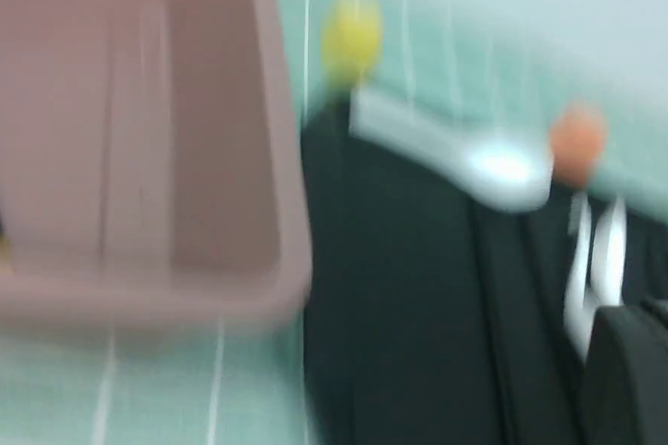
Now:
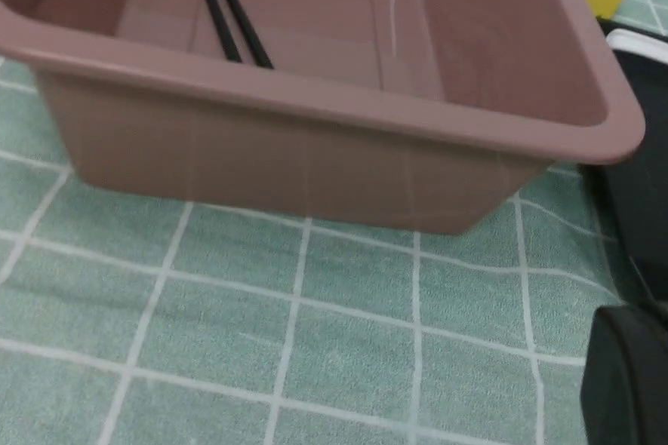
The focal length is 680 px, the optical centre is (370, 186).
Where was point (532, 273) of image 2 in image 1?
[226, 380]
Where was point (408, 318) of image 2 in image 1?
out of view
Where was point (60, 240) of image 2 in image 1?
out of view
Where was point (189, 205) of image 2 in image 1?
out of view
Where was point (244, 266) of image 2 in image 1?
out of view
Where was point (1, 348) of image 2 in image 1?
out of view
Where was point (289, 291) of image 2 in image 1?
out of view
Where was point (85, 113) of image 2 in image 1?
out of view
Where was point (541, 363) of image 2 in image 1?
out of view
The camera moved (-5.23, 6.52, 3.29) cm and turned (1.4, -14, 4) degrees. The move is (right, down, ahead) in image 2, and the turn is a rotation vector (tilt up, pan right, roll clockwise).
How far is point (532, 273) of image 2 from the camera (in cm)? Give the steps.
Same point in image 1: (226, 380)
Lens distortion: small
With the camera's turn undone = (226, 380) rotated by (-1.4, 14, -4) degrees = (408, 398)
Parallax in y = 398 − 273 = 125 px
Pixels from centre = 398 − 186 = 212 px
Depth = (focal length × move down − pixels from centre × move ahead) ÷ parallax = (680 × 6.52 − 212 × 3.29) ÷ 125 = (4433.6 − 697.48) ÷ 125 = 3736.12 ÷ 125 = 29.9 cm
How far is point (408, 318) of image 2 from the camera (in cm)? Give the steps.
Same point in image 1: out of view, so can't triangulate
Depth ≈ 26.3 cm
